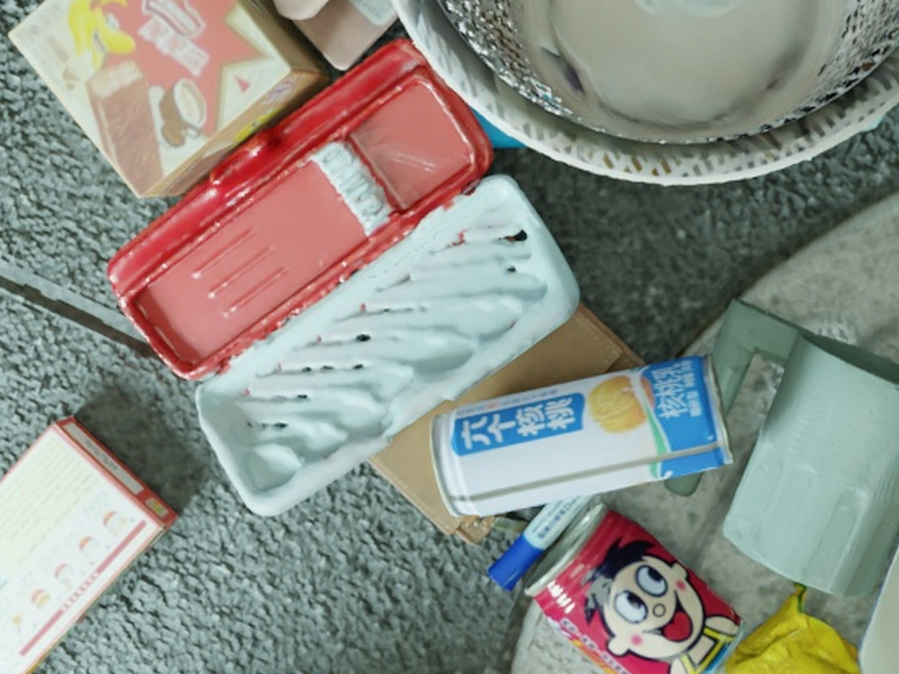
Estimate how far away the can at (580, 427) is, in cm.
69.9
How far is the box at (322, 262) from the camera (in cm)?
72.1
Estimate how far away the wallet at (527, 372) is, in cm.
74.3
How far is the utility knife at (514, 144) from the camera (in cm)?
71.6
